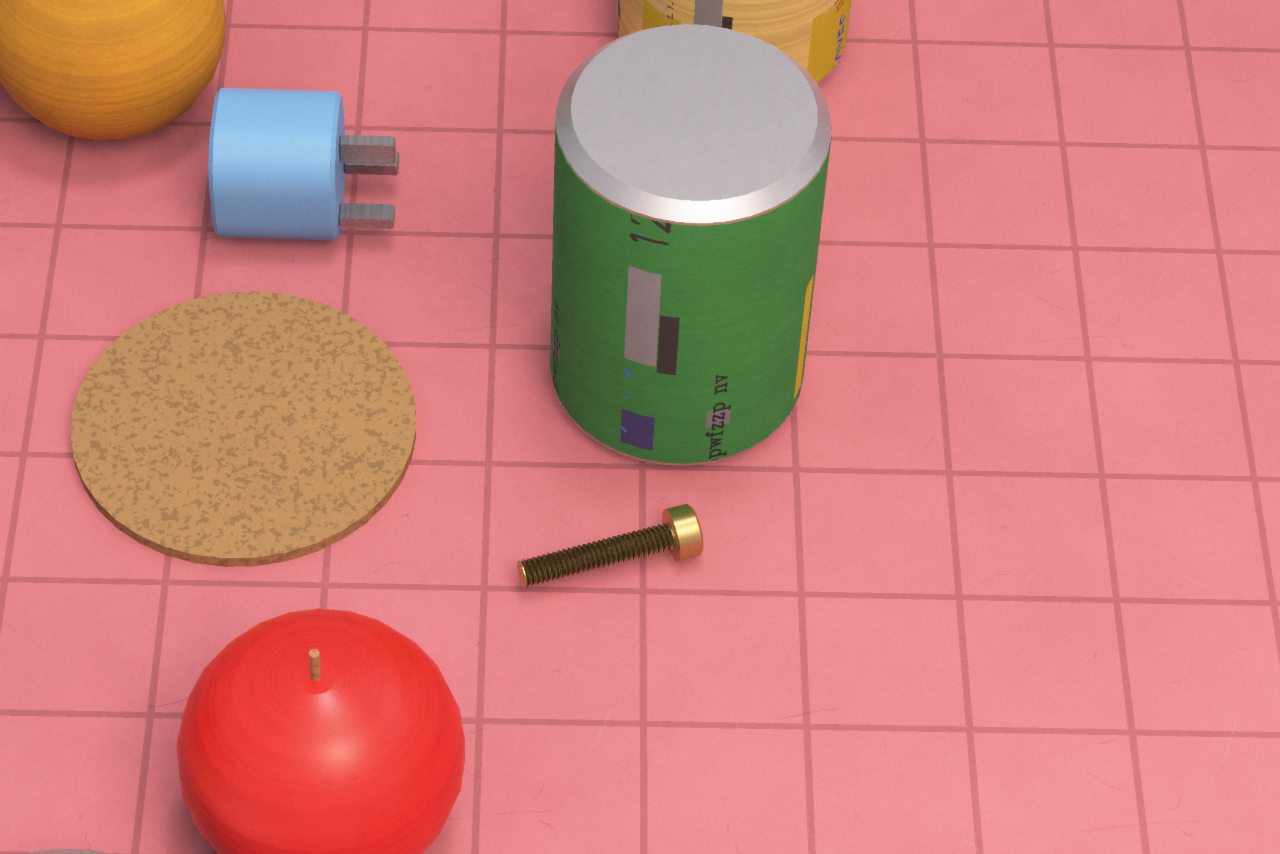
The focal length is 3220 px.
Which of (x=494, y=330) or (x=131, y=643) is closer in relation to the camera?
(x=131, y=643)

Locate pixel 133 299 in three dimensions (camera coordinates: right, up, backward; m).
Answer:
(-0.150, 0.038, -0.955)

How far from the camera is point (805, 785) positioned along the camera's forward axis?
85.6cm

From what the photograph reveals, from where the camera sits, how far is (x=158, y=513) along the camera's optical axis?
90.0 centimetres

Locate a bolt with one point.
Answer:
[615, 549]

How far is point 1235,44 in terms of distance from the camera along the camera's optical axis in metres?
1.040

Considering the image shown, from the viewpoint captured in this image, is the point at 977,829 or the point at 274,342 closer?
the point at 977,829

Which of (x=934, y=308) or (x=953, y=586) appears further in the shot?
(x=934, y=308)

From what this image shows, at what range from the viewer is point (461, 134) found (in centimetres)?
100.3

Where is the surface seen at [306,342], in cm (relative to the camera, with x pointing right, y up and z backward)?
(-9.8, 2.5, -94.2)

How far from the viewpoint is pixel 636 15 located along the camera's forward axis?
3.286 feet

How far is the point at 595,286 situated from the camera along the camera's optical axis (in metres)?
0.873

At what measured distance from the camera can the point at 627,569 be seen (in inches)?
35.40

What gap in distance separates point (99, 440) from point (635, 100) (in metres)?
0.186

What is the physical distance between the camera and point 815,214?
2.846ft

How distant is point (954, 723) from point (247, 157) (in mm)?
265

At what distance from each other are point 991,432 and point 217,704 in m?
0.258

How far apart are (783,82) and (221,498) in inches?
7.73

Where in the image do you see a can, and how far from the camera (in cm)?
[685, 241], 84.4 cm
